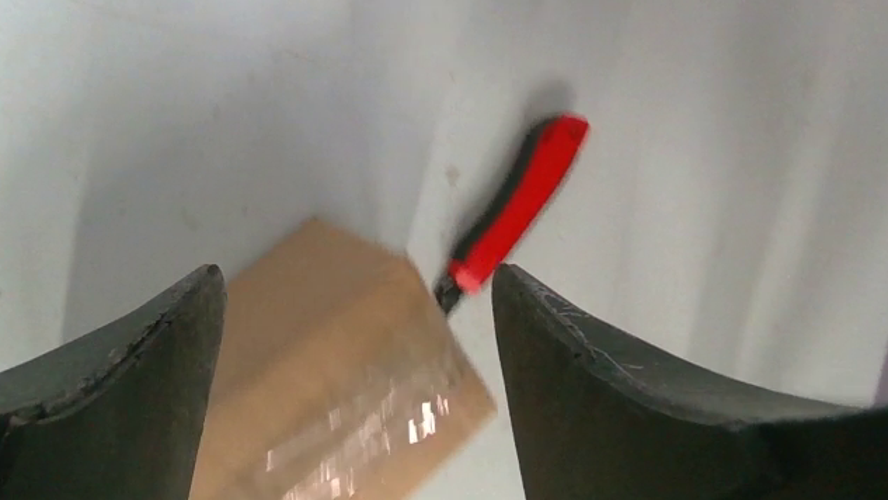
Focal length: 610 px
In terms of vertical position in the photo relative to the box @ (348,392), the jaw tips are further up.
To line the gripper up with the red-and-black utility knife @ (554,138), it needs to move 12.9cm to the right.
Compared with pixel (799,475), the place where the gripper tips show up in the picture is higher.
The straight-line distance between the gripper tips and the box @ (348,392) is 12.0cm.
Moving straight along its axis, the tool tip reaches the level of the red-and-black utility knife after 21.0cm.
